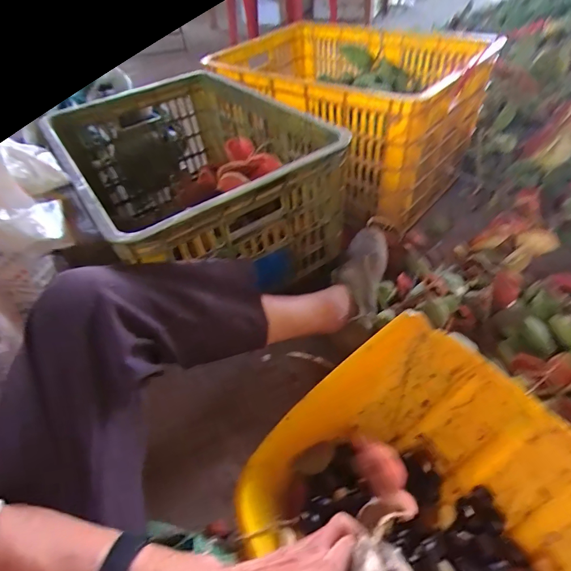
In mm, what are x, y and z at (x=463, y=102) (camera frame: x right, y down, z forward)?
(387, -398, 783)

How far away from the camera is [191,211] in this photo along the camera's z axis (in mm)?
466

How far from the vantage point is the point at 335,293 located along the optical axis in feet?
2.047

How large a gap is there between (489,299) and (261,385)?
0.408 metres

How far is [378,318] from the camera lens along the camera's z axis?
594 mm

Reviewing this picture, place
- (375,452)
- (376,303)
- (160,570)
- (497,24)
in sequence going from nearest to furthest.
(160,570) → (375,452) → (376,303) → (497,24)

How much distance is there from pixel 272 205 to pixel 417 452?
1.316 ft

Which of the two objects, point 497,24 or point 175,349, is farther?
point 497,24

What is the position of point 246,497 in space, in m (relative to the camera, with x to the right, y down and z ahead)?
(-0.048, 0.261, 0.442)

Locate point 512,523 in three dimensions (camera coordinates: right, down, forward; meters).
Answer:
(0.259, 0.270, 0.409)

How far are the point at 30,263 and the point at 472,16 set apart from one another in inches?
95.07

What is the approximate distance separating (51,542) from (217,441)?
0.301m

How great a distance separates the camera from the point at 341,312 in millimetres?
608

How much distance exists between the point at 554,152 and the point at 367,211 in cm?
44.8

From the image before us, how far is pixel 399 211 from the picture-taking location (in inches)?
31.29

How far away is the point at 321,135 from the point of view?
0.682m

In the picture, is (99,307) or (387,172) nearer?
(99,307)

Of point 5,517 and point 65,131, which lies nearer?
point 5,517

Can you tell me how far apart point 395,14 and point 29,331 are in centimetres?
251.4

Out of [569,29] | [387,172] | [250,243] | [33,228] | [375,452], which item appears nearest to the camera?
[375,452]

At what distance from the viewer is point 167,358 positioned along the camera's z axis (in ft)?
1.488

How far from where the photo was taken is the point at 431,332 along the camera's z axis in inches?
20.44

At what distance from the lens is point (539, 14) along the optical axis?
143.7 centimetres
